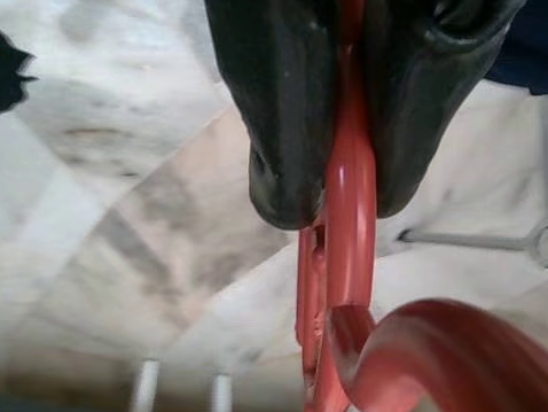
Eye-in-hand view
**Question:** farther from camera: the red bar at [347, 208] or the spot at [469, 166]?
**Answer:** spot at [469, 166]

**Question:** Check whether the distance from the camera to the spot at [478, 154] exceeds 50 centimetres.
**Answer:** yes

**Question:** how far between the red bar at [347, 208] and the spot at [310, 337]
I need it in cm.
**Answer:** 6.6

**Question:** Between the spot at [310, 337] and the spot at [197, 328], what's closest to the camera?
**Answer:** spot at [310, 337]

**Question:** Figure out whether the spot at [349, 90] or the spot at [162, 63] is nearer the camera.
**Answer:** spot at [349, 90]

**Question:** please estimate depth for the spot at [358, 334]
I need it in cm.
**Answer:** 7.0

